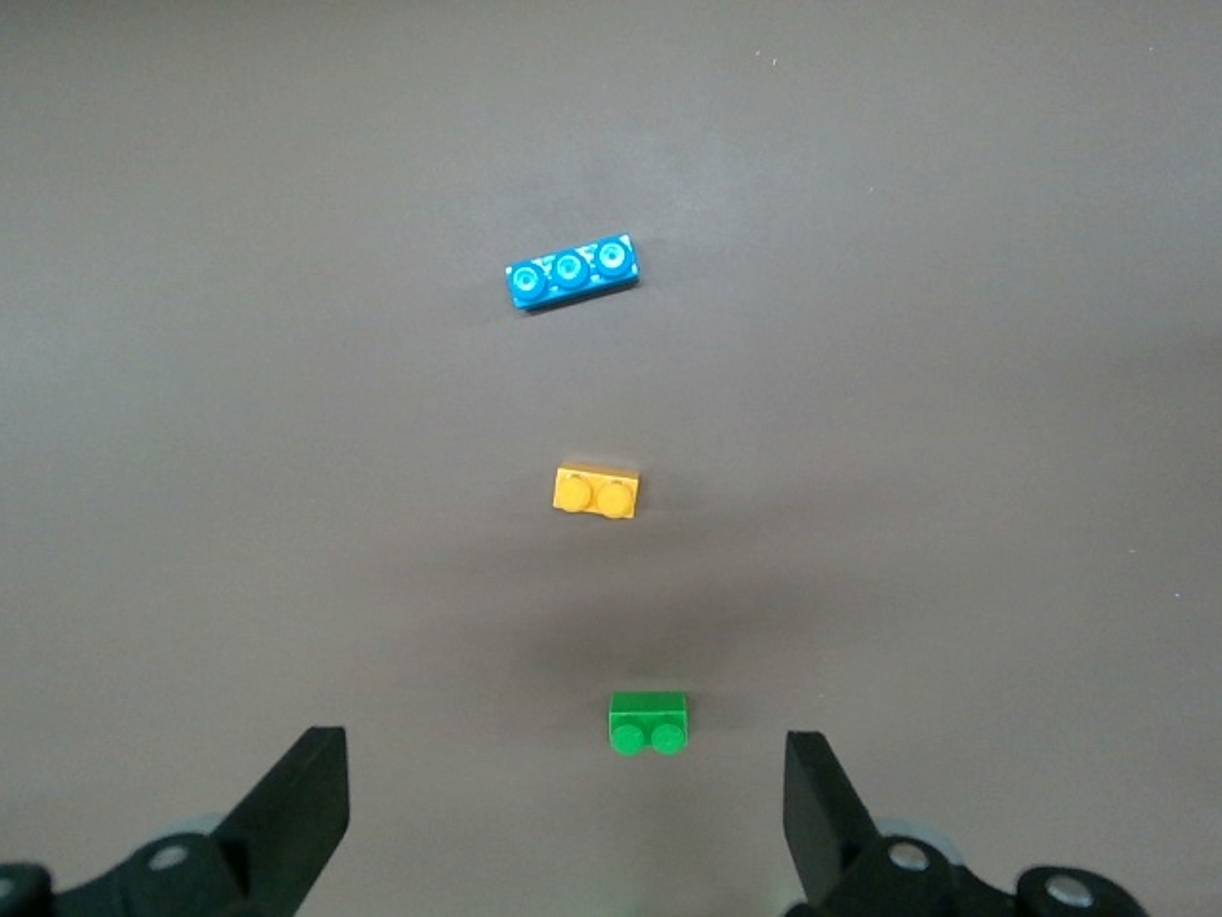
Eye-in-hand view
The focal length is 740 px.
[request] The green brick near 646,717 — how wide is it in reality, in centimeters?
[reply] 4.3 cm
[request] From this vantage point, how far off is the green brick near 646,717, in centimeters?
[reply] 59.7 cm
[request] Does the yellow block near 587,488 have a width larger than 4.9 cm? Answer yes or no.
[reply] no
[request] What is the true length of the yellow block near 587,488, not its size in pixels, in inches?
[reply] 2.4 in
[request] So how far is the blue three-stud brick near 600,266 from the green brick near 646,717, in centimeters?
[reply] 35.4 cm
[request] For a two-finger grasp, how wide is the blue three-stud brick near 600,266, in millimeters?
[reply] 34 mm
